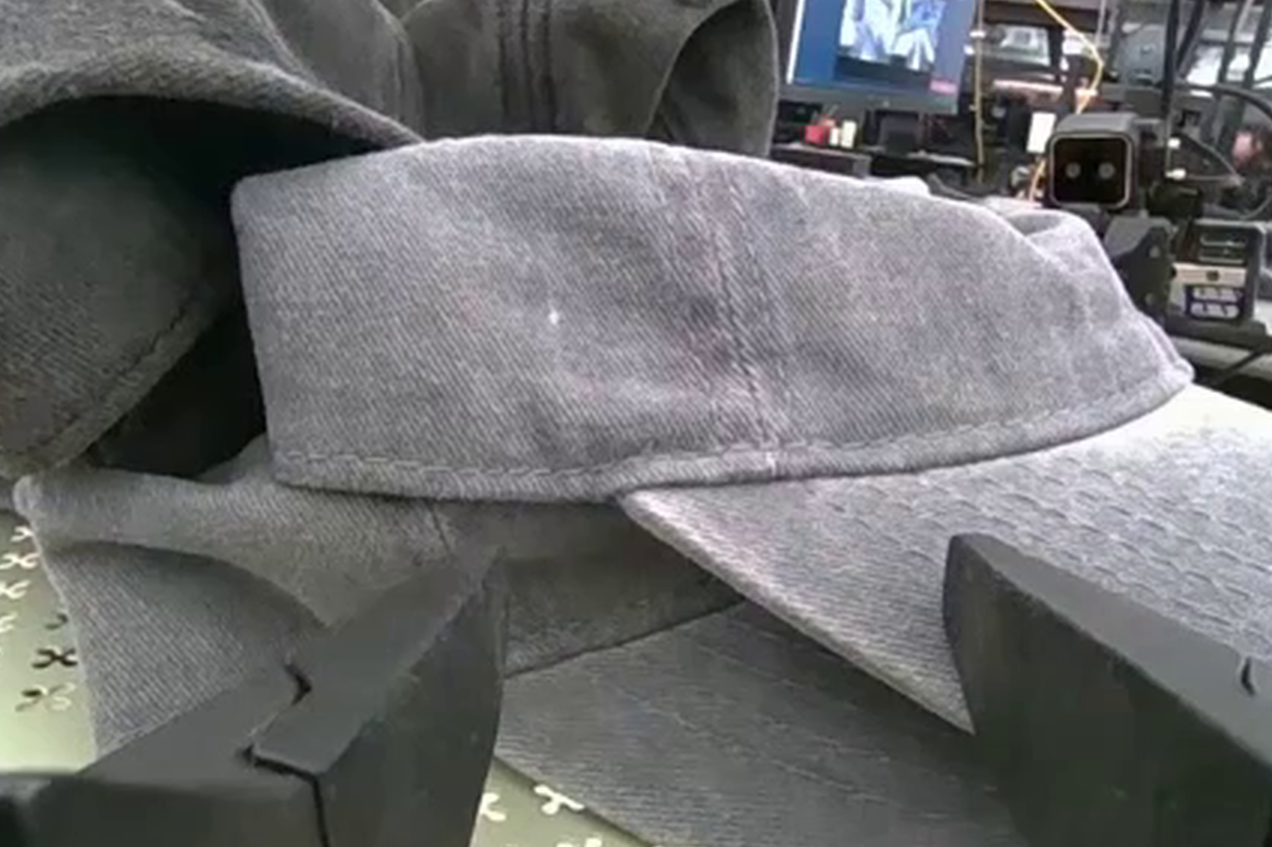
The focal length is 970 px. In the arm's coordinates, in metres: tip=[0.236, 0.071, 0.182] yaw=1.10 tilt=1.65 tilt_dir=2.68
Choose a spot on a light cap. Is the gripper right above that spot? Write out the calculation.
Light cap: pixel (713, 300)
Where the gripper would land: (683, 818)
Offset right in the image ≈ -0.002 m
Offset up in the image ≈ 0.027 m
Image right, in the arm's axes = (cos(yaw), sin(yaw)) = (cos(1.10), sin(1.10)) = (0.454, 0.891)
Image up, in the arm's axes = (-sin(yaw), cos(yaw)) = (-0.891, 0.454)
Move = offset right × image right + offset up × image up = -0.002 × (0.454, 0.891) + 0.027 × (-0.891, 0.454) = (-0.025, 0.010) m
Target = tip + move = (0.236, 0.071) + (-0.025, 0.010) = (0.211, 0.081) m
Distance to move = √((-0.025)² + 0.010²) = 0.027 m
Lined up (within 0.02 m)? 0.027 ≥ 0.02, so no
